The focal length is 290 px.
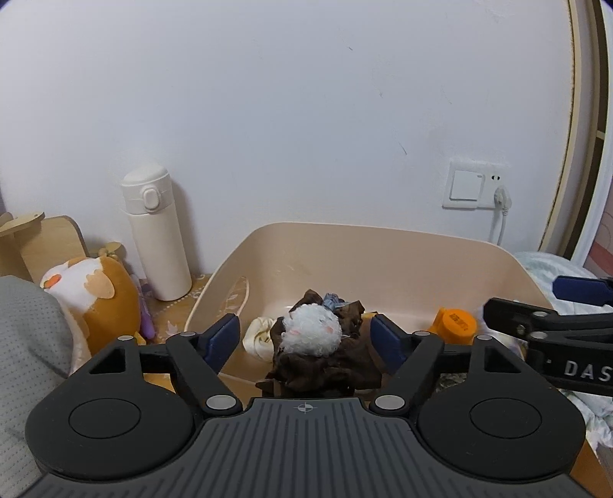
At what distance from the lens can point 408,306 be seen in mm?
347

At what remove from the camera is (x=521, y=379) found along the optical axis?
0.058 metres

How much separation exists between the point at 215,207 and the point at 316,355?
0.324 m

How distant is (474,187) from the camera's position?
44.7 centimetres

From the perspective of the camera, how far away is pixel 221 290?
0.239 metres

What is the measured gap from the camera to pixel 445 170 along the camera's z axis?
42.8cm

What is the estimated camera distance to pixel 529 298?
0.222 m

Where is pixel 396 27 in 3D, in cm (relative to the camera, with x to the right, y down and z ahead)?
(12.5, -31.6, 29.6)

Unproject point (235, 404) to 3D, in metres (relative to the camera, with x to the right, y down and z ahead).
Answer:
(-0.017, 0.037, 0.061)

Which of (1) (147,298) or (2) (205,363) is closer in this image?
(2) (205,363)

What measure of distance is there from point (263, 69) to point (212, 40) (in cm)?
8.0

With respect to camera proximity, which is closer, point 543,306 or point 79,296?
point 543,306

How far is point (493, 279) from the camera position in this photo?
0.944 feet

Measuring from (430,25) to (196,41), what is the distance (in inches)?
13.08

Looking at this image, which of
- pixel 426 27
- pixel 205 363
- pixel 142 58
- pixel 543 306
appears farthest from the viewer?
pixel 426 27

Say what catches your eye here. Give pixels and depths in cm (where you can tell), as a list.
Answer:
- white fluffy ball (313, 333): 11.9 cm
- plugged cable (502, 199)
- white flask (157, 236): 32.2 cm
- brown cloth (326, 367): 11.6 cm
- beige tub (345, 245): 32.1 cm
- cream cloth (259, 336): 27.4 cm

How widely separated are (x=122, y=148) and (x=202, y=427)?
0.394 meters

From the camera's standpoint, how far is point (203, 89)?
11.96 inches
